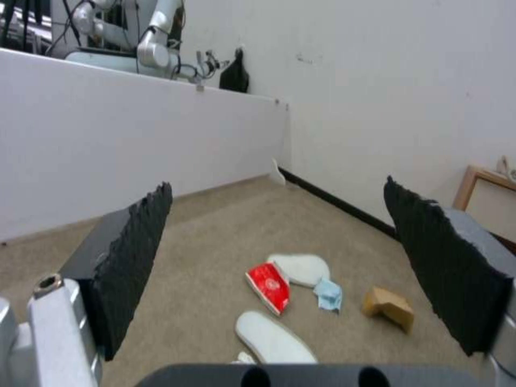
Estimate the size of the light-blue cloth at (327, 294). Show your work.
True size ≈ 10.2 cm
Edge pixels: (313, 291), (342, 297)
Apparent size = sqrt((342 - 313)^2 + (297 - 291)^2) = 30 px
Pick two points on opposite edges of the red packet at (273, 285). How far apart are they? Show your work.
True size ≈ 10.4 cm
Edge pixels: (259, 296), (285, 276)
Apparent size = sqrt((285 - 259)^2 + (296 - 276)^2) = 33 px
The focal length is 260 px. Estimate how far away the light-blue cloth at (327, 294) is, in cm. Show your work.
Distance = focal length * true size / apparent size = 260 * 10.2 / 30 = 88.4 cm
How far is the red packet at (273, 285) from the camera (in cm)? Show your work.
Distance = focal length * true size / apparent size = 260 * 10.4 / 33 = 81.9 cm
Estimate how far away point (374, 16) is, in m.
1.53
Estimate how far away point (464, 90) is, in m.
1.32
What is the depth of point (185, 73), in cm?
144.0
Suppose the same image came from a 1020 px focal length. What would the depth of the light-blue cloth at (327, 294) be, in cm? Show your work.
Distance = focal length * true size / apparent size = 1020 * 10.2 / 30 = 346.8 cm
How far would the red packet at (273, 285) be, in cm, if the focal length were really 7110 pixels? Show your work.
Distance = focal length * true size / apparent size = 7110 * 10.4 / 33 = 2240.7 cm
